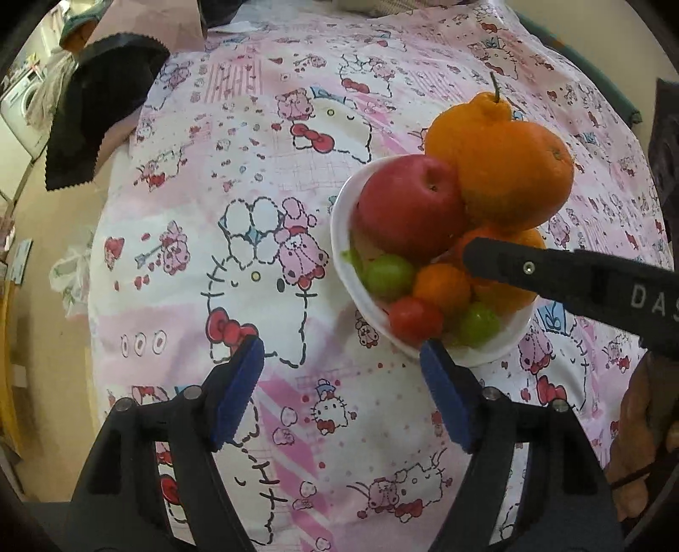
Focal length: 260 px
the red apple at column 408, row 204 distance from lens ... 0.162 m
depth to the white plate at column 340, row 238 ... 0.188 m
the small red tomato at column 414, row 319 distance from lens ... 0.155 m
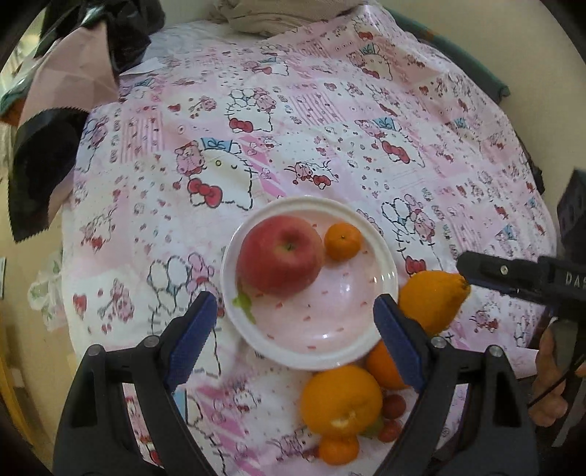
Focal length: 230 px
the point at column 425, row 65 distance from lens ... 0.438 m
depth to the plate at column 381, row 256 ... 0.268 m
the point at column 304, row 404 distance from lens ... 0.167 m
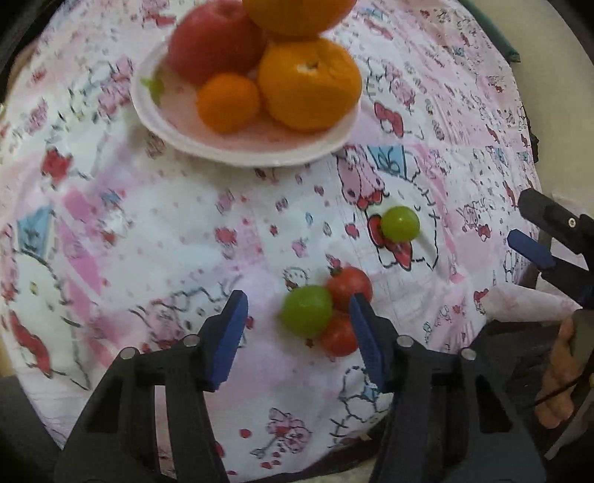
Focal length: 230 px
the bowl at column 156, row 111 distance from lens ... 0.119 m
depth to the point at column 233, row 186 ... 0.151 m
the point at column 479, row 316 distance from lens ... 0.207 m
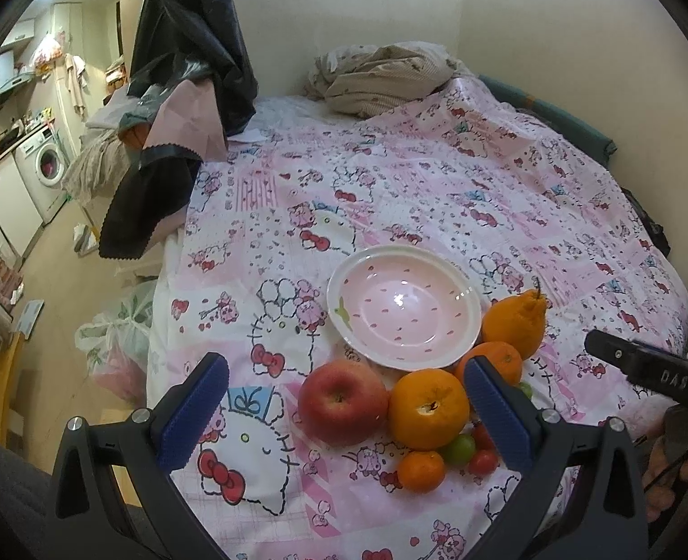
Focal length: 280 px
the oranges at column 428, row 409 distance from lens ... 0.213 m
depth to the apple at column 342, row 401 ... 0.212 m
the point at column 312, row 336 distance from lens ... 0.317 m
